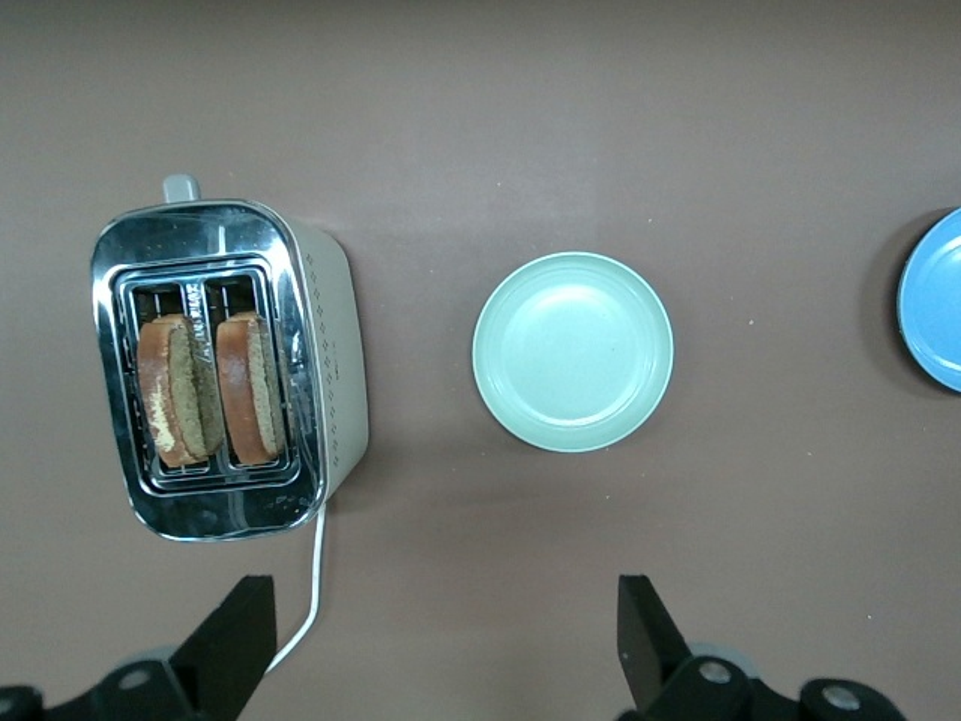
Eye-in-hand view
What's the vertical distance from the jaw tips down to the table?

43.9 centimeters

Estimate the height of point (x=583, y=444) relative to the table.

1.7 centimeters

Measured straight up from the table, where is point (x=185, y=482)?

18.4 centimeters

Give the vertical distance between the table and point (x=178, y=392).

21.3 centimeters

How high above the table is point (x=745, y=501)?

0.0 centimeters

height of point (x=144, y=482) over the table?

18.6 centimeters

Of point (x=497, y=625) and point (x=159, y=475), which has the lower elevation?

point (x=497, y=625)

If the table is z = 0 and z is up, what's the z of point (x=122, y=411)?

18.4 centimeters

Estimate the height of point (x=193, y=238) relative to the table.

18.3 centimeters

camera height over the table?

59.6 centimeters

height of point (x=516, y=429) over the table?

1.8 centimeters

